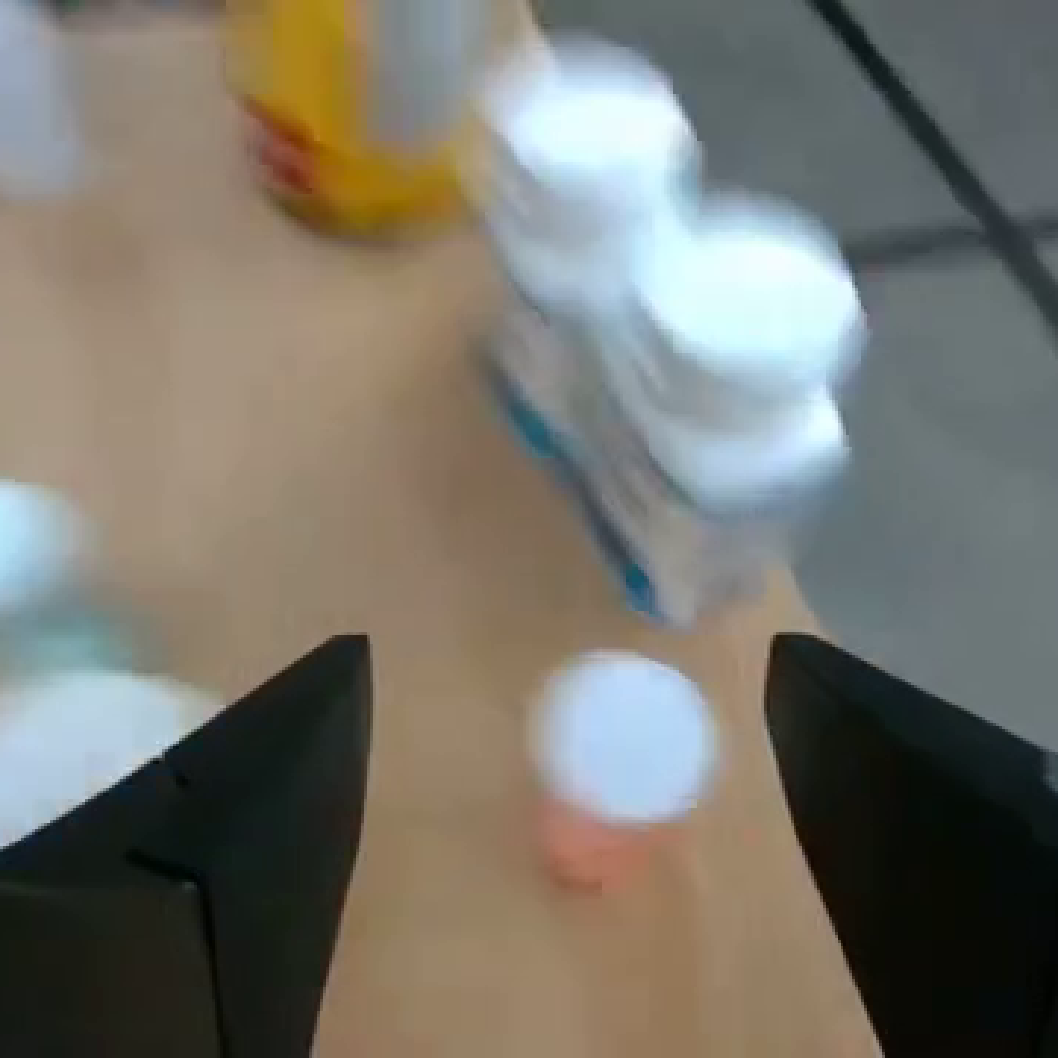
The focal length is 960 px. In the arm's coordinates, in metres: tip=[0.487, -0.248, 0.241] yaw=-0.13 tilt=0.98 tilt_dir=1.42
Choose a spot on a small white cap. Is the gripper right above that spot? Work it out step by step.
Small white cap: at (747, 283)
Where the gripper would land: (538, 907)
Error right in the image: about 0.034 m
Error up in the image: about 0.087 m
Image right, in the arm's axes = (cos(yaw), sin(yaw)) = (cos(-0.13), sin(-0.13)) = (0.992, -0.130)
Image up, in the arm's axes = (-sin(yaw), cos(yaw)) = (0.130, 0.992)
Move = error right * image right + error up * image up = 0.034 * (0.992, -0.130) + 0.087 * (0.130, 0.992) = (0.045, 0.082) m
Target = tip + move = (0.487, -0.248) + (0.045, 0.082) = (0.532, -0.166) m
Length of the move = sqrt(0.045^2 + 0.082^2) = 0.094 m
Lined up (within 0.02 m)? 0.094 >= 0.02, so no
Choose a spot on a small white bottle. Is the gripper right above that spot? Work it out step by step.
Small white bottle: at (715, 439)
Where the gripper would land: (538, 907)
Error right in the image: about 0.030 m
Error up in the image: about 0.069 m
Image right, in the arm's axes = (cos(yaw), sin(yaw)) = (cos(-0.13), sin(-0.13)) = (0.992, -0.130)
Image up, in the arm's axes = (-sin(yaw), cos(yaw)) = (0.130, 0.992)
Move = error right * image right + error up * image up = 0.030 * (0.992, -0.130) + 0.069 * (0.130, 0.992) = (0.039, 0.065) m
Target = tip + move = (0.487, -0.248) + (0.039, 0.065) = (0.526, -0.183) m
Length of the move = sqrt(0.039^2 + 0.065^2) = 0.076 m
Lined up (within 0.02 m)? 0.076 >= 0.02, so no
